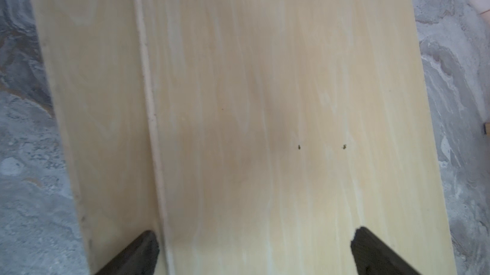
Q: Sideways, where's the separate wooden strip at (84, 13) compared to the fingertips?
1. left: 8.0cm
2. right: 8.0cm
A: 1
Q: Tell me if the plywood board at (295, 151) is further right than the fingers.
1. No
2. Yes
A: 2
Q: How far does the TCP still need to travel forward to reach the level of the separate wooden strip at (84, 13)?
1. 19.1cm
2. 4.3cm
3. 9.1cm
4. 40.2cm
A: 2
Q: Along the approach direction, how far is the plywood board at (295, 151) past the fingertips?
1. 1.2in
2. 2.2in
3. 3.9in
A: 2
